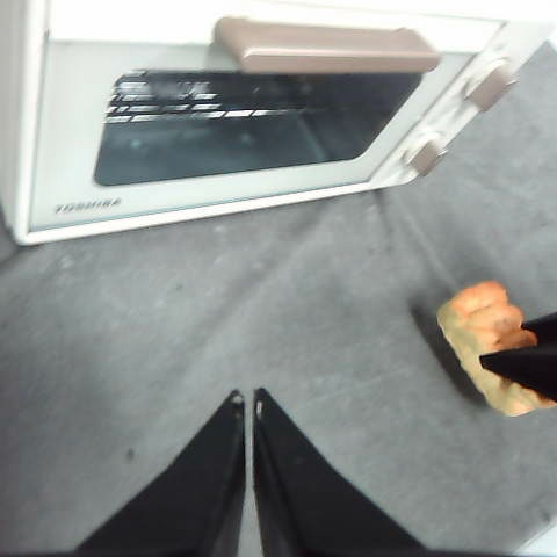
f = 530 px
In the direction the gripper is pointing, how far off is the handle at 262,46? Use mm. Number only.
143
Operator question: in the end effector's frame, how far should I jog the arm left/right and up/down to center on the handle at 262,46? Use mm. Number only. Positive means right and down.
[6, -86]
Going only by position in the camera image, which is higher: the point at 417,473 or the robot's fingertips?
the robot's fingertips
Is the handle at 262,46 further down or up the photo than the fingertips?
up
